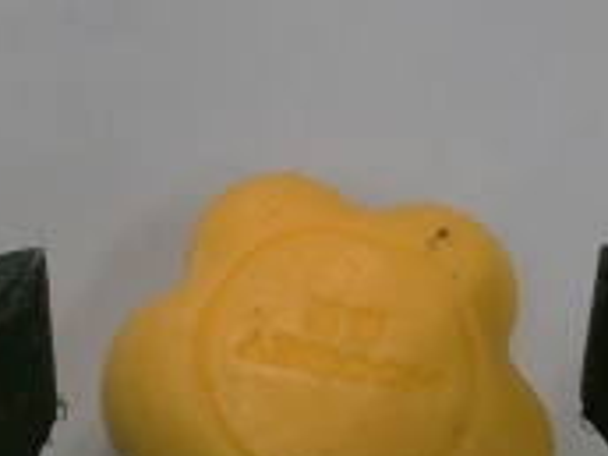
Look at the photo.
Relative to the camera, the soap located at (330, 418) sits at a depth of 4.0 inches.
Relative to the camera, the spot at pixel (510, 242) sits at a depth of 6.1 inches.
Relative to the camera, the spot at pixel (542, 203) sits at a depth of 6.2 inches.
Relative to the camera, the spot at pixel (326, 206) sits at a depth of 4.6 inches.
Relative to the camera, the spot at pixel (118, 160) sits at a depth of 6.0 inches.
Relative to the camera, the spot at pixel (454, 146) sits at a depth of 6.4 inches.
